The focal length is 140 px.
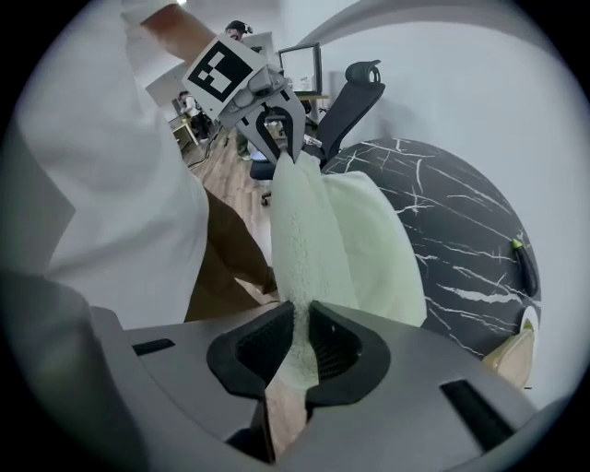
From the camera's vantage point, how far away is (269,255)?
0.97 metres

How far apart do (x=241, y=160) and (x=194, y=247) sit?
2.09 m

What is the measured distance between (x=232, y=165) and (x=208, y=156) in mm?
1031

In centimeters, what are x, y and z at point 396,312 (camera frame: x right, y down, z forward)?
(12.6, 10.3, 14.7)

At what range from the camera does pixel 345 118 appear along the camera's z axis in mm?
623

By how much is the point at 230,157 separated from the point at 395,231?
251.0cm

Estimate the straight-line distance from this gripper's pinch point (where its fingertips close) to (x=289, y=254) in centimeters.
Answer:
3.8

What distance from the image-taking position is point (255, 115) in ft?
0.49

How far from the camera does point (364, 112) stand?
50.9 cm

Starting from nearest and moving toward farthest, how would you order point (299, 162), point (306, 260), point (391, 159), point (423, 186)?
point (306, 260)
point (299, 162)
point (423, 186)
point (391, 159)

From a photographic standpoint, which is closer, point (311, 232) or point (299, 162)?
point (311, 232)

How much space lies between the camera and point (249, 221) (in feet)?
3.81

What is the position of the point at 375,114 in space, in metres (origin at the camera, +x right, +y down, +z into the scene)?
(0.566, -0.911, 0.784)

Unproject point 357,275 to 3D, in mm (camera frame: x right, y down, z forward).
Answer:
(76, 55, 177)

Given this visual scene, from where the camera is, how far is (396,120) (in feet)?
2.09

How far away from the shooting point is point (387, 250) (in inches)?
7.32

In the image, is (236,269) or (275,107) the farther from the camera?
(236,269)

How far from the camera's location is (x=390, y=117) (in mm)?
675

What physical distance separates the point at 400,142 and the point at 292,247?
0.54 m

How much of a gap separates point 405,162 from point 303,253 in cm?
39.7

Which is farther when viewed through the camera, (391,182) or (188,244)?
(391,182)

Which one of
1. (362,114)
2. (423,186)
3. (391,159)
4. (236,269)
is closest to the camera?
(423,186)

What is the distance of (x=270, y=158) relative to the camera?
20.0 cm

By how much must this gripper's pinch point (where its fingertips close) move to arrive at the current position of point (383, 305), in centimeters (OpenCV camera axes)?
(11.2, 3.8, 4.5)

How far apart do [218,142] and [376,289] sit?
3.71 m

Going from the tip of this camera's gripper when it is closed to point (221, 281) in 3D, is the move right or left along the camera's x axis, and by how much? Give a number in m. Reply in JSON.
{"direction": "left", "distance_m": 0.133}

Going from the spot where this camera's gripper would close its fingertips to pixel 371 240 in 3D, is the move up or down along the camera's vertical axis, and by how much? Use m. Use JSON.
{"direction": "up", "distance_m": 0.044}
